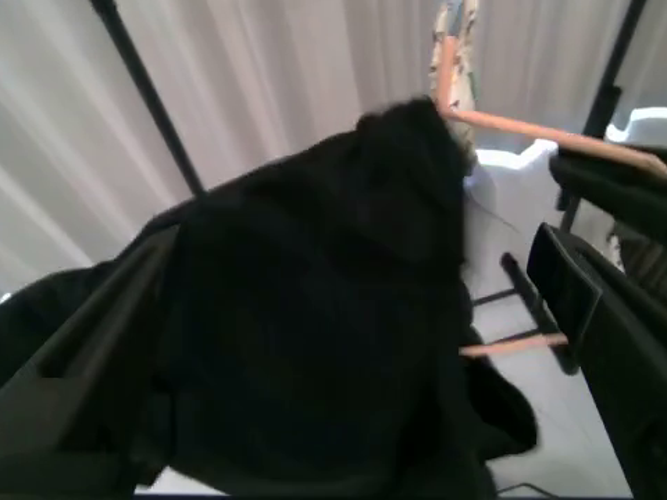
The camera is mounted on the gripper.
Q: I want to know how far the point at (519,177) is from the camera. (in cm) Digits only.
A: 158.1
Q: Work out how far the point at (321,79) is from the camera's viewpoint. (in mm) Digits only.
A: 1266
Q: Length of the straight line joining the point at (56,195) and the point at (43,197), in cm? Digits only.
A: 3.7
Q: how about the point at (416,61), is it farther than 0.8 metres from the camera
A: yes
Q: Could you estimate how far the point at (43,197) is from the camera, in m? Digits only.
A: 1.307
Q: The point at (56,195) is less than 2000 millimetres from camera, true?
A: yes
